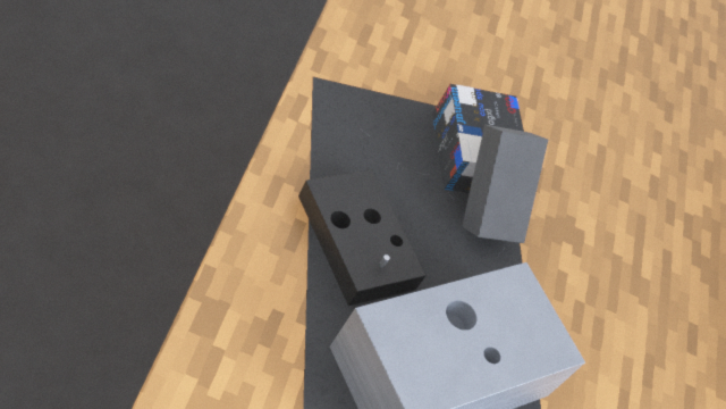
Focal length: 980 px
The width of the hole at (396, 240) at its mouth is 0.5 in.
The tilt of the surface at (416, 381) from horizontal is 0 deg.
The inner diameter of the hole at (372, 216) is 0.7 in.
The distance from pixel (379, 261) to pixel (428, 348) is 4.8 in.
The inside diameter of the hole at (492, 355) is 0.6 in.
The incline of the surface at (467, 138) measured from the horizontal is 0 deg.
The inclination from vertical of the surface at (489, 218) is 42 deg.
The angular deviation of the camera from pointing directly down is 41 deg.
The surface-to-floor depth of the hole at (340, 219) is 0.9 in.
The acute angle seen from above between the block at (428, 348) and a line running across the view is 26 deg.
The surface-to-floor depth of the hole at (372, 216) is 0.6 in.
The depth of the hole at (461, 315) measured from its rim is 0.9 in.
